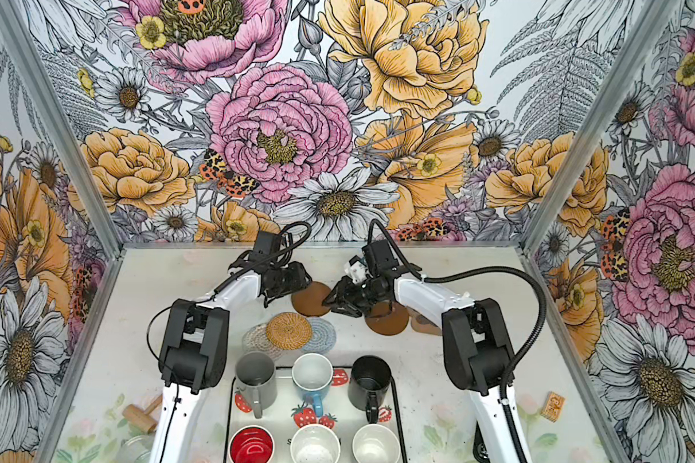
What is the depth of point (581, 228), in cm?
106.8
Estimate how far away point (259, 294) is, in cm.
87.8
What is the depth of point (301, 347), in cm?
101.3
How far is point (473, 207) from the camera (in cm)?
120.3
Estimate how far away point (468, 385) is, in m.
0.669
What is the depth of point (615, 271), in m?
0.948
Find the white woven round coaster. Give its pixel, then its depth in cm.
(254, 340), 103.2 cm
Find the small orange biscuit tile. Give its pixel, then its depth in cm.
(553, 404), 92.1 cm
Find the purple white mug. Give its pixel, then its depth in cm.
(376, 448), 86.2 cm
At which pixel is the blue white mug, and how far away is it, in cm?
(312, 373), 91.3 cm
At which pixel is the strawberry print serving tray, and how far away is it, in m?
(292, 409), 0.923 m
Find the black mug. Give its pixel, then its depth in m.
(370, 379), 0.950 m
